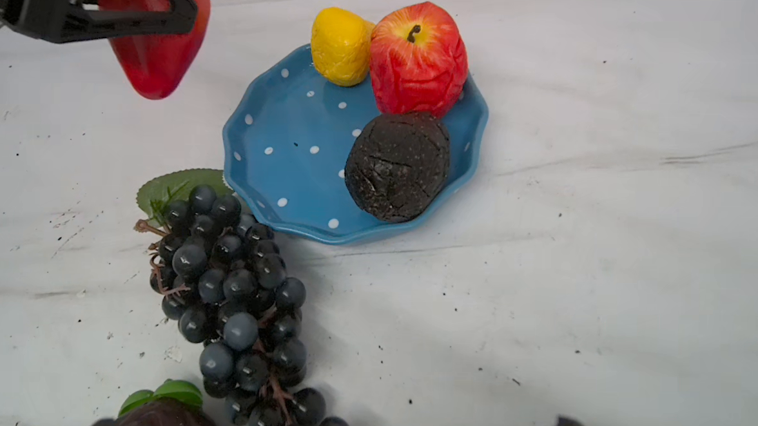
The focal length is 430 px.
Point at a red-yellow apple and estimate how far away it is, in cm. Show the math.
Position in the image: (420, 67)
Edge pixels: (370, 59), (466, 59)
Size in the image = 466 − 370 = 96 px
Physical size ≈ 6.3 cm
Depth = focal length × physical size ÷ size in the image = 430 × 6.3 ÷ 96 = 28.2 cm
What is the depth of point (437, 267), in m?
0.274
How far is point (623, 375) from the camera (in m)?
0.223
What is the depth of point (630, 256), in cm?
25.5
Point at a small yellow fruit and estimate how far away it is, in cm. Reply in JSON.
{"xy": [338, 30], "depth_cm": 32.3}
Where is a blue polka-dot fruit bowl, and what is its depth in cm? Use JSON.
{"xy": [295, 124], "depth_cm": 35.1}
